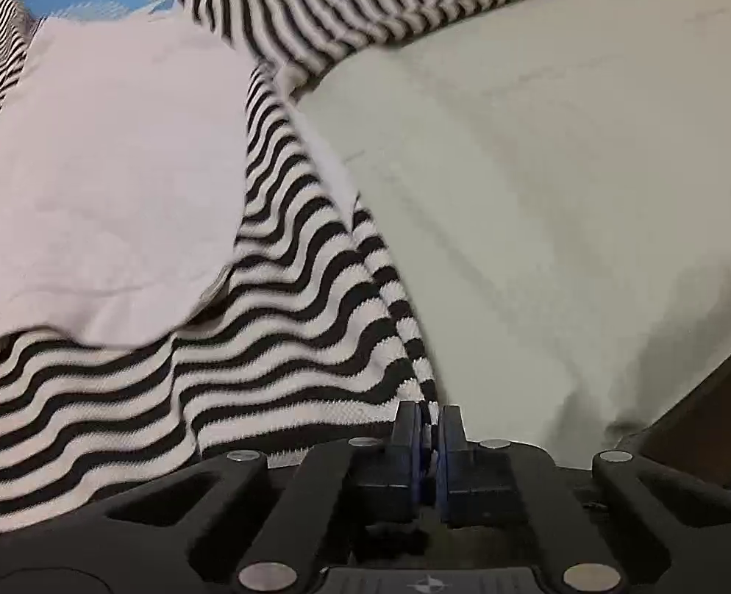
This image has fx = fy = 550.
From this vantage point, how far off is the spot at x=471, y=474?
93 millimetres
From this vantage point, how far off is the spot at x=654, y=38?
344 millimetres
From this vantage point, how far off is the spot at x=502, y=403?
206 millimetres
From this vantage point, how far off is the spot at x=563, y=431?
198 millimetres
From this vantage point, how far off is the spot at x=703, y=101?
299 millimetres
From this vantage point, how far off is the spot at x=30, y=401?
220 millimetres
